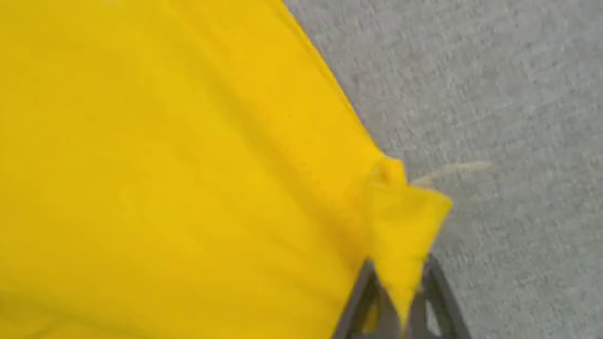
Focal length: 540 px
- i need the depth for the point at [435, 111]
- ~115 mm
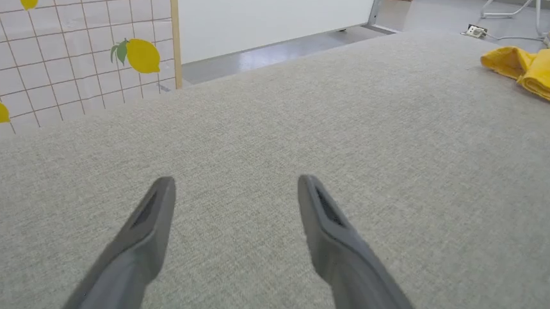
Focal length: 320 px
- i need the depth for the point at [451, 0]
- ~2671 mm
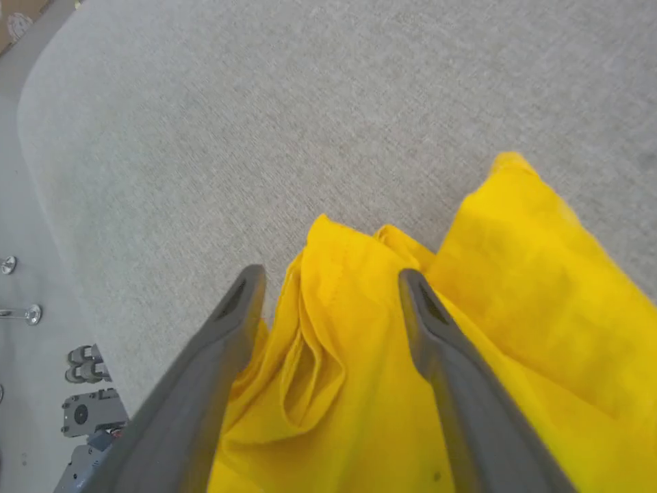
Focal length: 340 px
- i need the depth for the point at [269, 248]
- ~157 mm
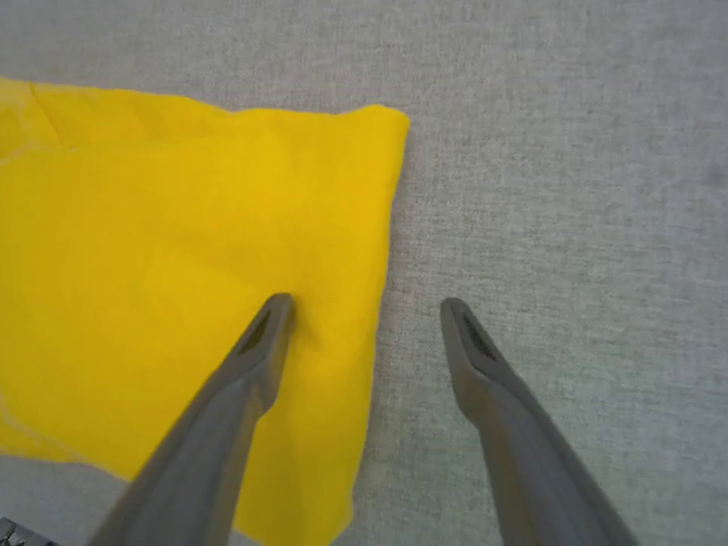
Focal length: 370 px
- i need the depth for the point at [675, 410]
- ~94 mm
